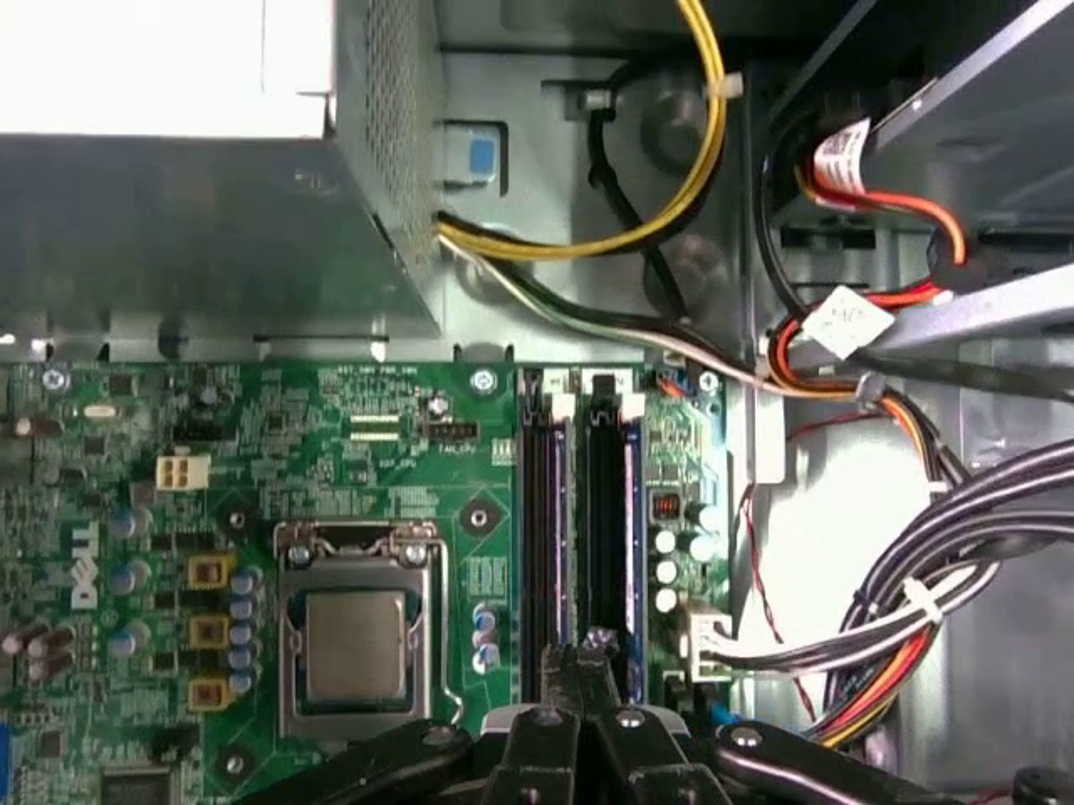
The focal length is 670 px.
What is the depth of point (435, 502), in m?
0.21
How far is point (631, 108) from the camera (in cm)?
23.0
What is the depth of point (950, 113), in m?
0.14
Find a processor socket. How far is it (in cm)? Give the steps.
Location: (356, 644)
Endpoints: (356, 591), (356, 705)
Size in the image = 705 − 591 = 114 px
Actual size ≈ 3.5 cm
Depth = focal length × actual size ÷ size in the image = 670 × 3.5 ÷ 114 = 20.6 cm
